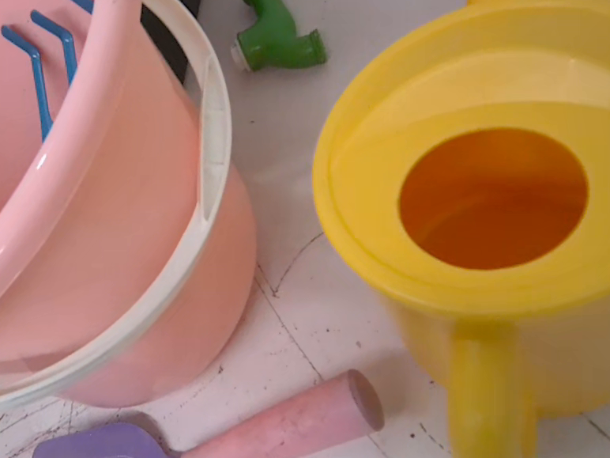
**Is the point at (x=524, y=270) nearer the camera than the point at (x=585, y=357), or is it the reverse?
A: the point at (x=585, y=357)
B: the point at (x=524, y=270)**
B: the point at (x=524, y=270)

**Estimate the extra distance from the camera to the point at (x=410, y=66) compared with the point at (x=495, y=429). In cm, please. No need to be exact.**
3 cm

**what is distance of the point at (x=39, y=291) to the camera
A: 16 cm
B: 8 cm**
A: 16 cm

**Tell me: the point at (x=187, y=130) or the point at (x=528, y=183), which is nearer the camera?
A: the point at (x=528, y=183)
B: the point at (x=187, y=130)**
A: the point at (x=528, y=183)

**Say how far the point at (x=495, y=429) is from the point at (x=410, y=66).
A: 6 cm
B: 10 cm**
B: 10 cm

